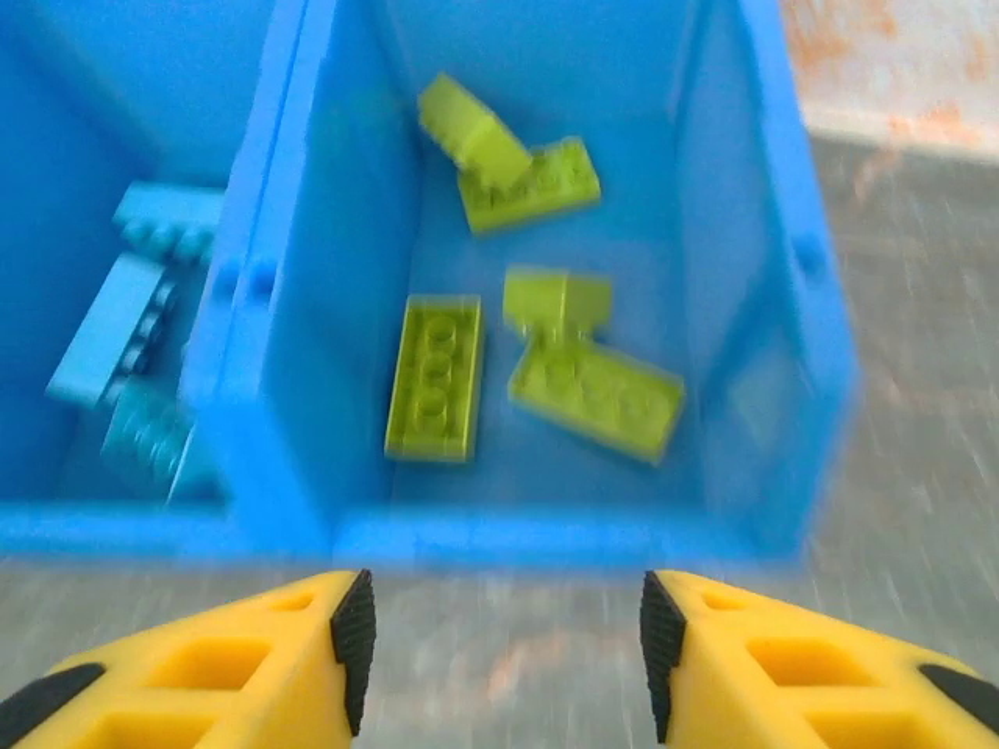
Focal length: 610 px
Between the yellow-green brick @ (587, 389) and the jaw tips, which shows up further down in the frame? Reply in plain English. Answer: In the frame, the jaw tips appear further down.
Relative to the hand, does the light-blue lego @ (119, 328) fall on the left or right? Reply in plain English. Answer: Relative to the gripper, the light-blue lego @ (119, 328) is on the left.
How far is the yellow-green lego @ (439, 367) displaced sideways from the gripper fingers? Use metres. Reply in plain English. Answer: Lining my fingers up with the yellow-green lego @ (439, 367) takes a sideways move of 0.03 m left.
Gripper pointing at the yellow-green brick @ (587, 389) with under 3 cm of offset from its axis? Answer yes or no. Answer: No.
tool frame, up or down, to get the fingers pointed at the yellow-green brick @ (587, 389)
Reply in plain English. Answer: In the end effector's frame, pointing straight at the yellow-green brick @ (587, 389) requires the gripper to move down.
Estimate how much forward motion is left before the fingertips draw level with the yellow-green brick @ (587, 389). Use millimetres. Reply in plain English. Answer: The remaining forward travel before the fingers are even with the yellow-green brick @ (587, 389) is 145 mm.
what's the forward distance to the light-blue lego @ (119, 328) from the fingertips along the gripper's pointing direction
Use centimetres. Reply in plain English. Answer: The light-blue lego @ (119, 328) lies ahead of the gripper tips, along the gripper axis, by 17 cm.
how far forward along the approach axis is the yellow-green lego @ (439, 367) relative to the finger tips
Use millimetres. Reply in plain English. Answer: The approach depth from the fingertips to the yellow-green lego @ (439, 367) is about 154 mm.
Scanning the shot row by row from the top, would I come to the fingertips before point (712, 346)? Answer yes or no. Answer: No.
